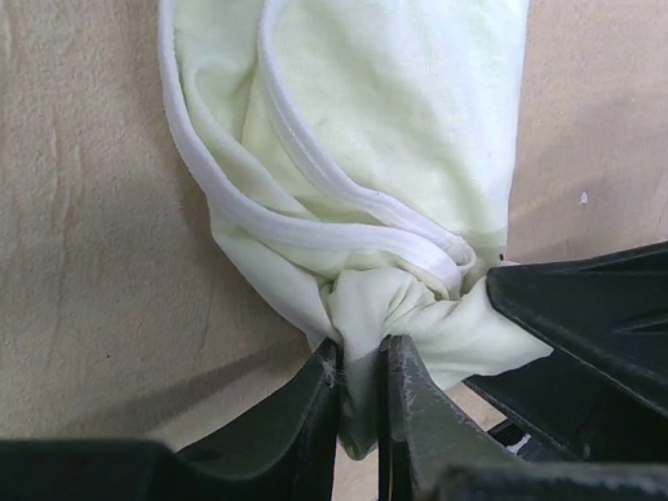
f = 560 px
Input: Pick the nearer of the spot at (574, 380) and the spot at (9, 354).
Output: The spot at (9, 354).
Input: Identify the one closer to the camera: the spot at (233, 39) or the spot at (262, 350).
Output: The spot at (233, 39).
Input: The spot at (331, 314) — depth? I need it in inches.
Output: Around 5.6 inches.
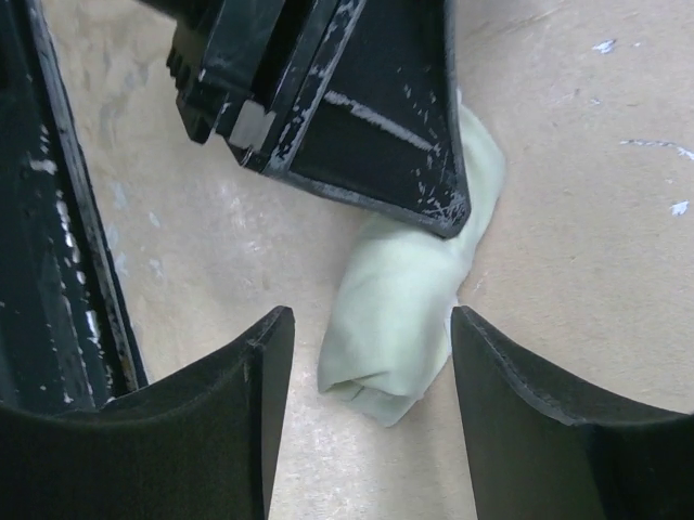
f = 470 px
Input: Identify the one closer to the camera: the spot at (579, 280) or the spot at (73, 236).
Output: The spot at (579, 280).
Input: The spot at (510, 76) — depth? I need it in inches.
Output: Around 7.4 inches.
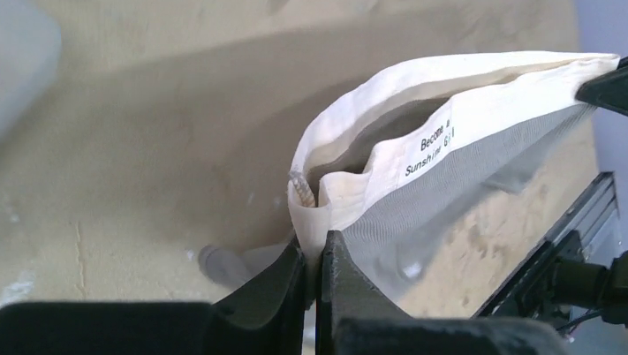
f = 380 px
Input: Identify the one closer to the camera: the spot at (584, 88) or the spot at (501, 232).
Output: The spot at (584, 88).
Input: The spot at (415, 245) — depth? I need it in inches.
Output: Around 14.6 inches.
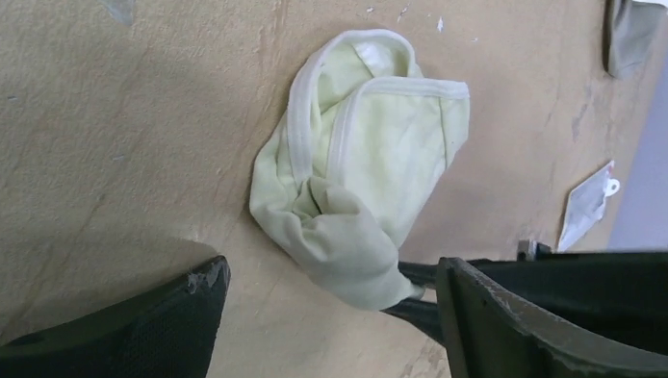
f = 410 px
Input: Identify the one closer to the camera: the spot at (2, 375) or the spot at (556, 44).
Output: The spot at (2, 375).
Input: The spot at (270, 240) — depth? I need it in inches.
Output: Around 6.5 inches.
